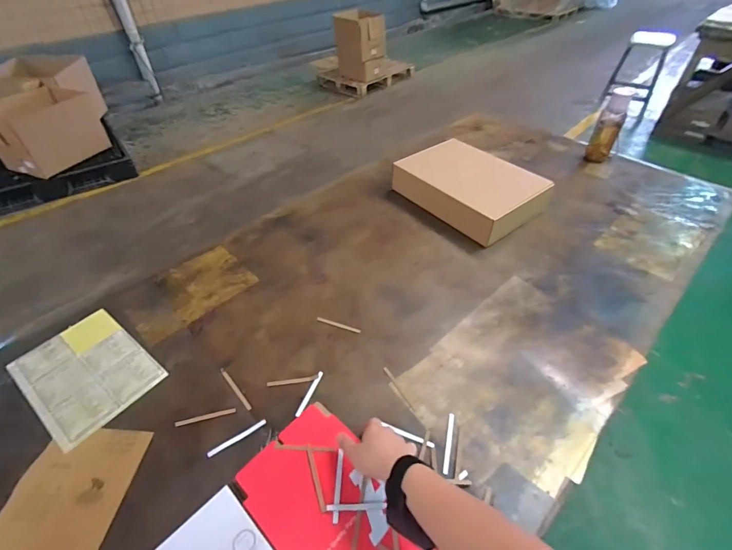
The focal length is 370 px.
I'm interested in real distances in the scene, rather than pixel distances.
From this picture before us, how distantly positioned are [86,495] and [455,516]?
53.0 centimetres

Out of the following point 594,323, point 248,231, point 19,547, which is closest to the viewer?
point 19,547

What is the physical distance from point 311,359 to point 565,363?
0.464 meters

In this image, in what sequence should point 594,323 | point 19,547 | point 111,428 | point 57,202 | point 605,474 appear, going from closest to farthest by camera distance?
point 19,547, point 111,428, point 594,323, point 605,474, point 57,202

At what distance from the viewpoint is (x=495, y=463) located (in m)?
0.560

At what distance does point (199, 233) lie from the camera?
1907mm

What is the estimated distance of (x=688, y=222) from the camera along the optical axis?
91.6cm

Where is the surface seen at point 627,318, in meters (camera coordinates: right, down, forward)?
(0.531, 0.089, 0.743)

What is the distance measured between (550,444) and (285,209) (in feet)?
2.518

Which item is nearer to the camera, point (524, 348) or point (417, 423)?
point (417, 423)

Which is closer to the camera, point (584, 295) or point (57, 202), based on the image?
point (584, 295)

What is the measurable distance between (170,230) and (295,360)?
1475 millimetres

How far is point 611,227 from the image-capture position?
0.941 metres

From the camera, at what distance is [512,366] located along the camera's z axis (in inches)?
26.15

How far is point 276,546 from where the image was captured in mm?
481

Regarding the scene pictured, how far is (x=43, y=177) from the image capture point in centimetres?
219.0

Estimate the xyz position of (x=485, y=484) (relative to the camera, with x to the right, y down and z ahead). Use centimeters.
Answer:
(17.6, 30.7, 53.6)

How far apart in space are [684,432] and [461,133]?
4.306 ft

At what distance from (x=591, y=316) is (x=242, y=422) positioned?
706 millimetres

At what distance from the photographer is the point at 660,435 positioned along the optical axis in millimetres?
1306

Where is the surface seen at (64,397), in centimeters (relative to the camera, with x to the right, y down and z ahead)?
(-52.7, 21.4, 64.0)

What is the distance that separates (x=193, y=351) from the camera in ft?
2.297

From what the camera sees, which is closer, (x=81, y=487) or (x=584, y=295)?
(x=81, y=487)
